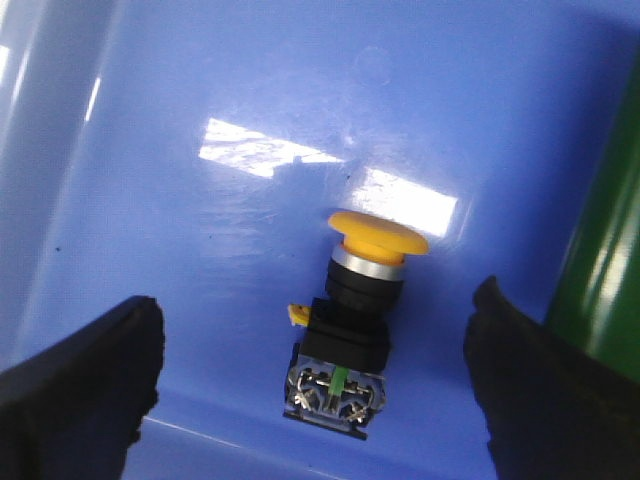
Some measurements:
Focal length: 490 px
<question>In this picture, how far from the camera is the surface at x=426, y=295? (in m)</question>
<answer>About 0.207m from the camera.</answer>
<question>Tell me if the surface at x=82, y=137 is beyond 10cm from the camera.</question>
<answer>yep</answer>
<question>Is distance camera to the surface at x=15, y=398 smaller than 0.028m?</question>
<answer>nope</answer>
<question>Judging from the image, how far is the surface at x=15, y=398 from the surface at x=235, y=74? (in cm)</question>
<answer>The distance is about 16.3cm.</answer>
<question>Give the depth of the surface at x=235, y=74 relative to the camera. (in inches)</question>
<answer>Close to 8.1in.</answer>
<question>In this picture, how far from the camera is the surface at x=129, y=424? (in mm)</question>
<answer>Estimated at 97mm.</answer>
